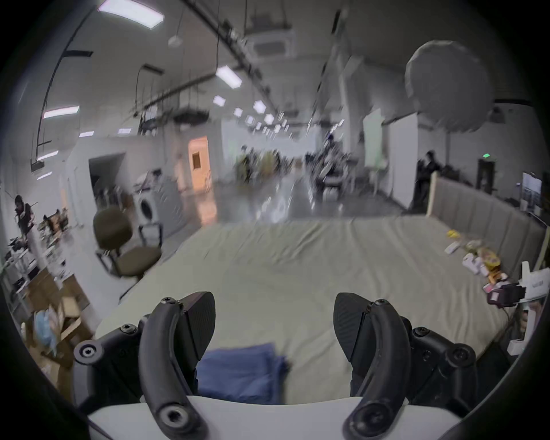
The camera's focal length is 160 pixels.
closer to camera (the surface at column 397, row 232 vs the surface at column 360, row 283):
surface at column 360, row 283
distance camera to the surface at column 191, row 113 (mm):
5001
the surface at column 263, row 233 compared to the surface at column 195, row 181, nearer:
surface at column 263, row 233
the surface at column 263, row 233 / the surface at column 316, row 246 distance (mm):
398
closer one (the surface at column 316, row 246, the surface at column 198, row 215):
surface at column 316, row 246
